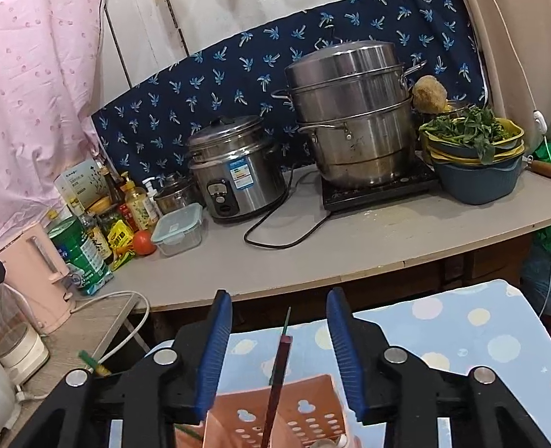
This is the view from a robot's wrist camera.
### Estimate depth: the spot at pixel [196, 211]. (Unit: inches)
33.8 in

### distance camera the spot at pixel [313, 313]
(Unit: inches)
23.4 in

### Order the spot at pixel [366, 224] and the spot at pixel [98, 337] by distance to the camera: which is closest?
the spot at pixel [98, 337]

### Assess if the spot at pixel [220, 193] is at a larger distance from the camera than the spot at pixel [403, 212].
yes

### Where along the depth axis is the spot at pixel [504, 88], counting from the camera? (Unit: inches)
27.2 in

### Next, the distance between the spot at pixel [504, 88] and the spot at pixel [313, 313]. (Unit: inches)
35.1 in

